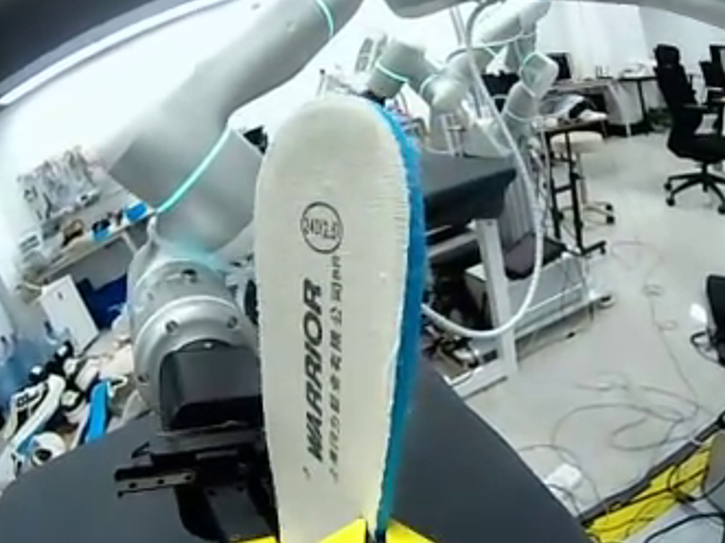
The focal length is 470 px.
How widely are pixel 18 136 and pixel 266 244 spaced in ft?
16.600

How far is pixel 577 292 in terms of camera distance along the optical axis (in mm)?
1722

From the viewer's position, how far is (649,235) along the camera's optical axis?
92.81 inches

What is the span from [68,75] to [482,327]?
445.2 centimetres

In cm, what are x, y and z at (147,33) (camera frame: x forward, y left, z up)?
(380.4, 208.5, 244.5)

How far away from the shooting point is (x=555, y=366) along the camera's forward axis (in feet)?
5.200

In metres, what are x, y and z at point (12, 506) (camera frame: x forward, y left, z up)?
(0.468, 0.526, -0.311)

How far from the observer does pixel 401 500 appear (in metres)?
0.338

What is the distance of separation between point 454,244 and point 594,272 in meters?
0.753

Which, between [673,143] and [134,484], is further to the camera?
[673,143]

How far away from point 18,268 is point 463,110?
13.455ft

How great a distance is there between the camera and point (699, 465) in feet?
3.007

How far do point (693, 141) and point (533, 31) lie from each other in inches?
84.47

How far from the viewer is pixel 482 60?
116.6 cm

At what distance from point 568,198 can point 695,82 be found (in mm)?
4127

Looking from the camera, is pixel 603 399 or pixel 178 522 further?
pixel 603 399

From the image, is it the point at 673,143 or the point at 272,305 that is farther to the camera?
the point at 673,143

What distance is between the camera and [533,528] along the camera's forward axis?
273 mm

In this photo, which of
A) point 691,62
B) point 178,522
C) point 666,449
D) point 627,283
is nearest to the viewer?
point 178,522

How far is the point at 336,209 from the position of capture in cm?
10.3

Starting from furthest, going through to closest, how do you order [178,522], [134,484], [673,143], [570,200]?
[673,143], [570,200], [178,522], [134,484]

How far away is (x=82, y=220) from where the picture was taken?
3995mm

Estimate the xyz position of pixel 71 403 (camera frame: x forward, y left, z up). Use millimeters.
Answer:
(1132, 867, -349)
